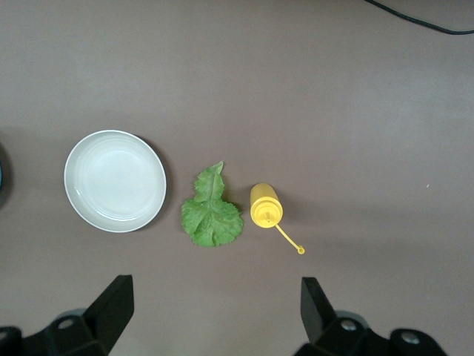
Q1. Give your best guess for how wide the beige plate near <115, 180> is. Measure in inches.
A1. approx. 7.8 inches

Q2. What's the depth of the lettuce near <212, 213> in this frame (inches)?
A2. approx. 21.9 inches

